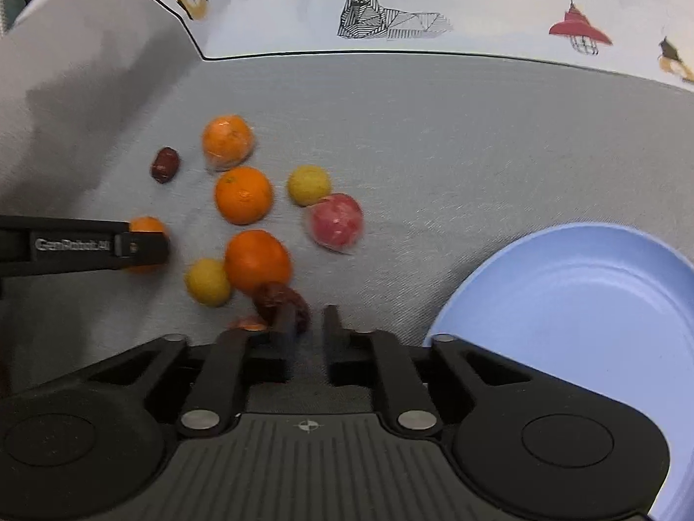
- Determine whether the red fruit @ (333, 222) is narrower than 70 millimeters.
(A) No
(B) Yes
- (B) Yes
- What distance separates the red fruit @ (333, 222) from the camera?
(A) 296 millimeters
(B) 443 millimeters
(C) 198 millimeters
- (C) 198 millimeters
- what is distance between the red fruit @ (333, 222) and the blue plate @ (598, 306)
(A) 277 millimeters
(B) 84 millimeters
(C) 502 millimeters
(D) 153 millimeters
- (D) 153 millimeters
